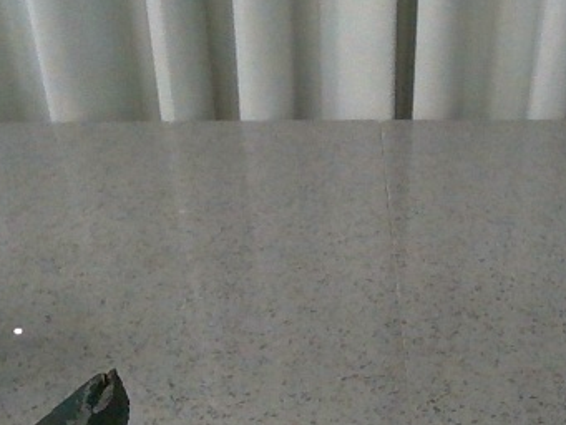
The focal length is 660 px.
- Which object has the greater depth, the point at (68, 19) or the point at (231, 284)?
- The point at (68, 19)
- Depth check: is the point at (271, 414) in front of the point at (523, 302) from the camera's point of view? Reply YES or NO.
- YES
- What is the depth value of the point at (442, 264)?
- 42.5 cm
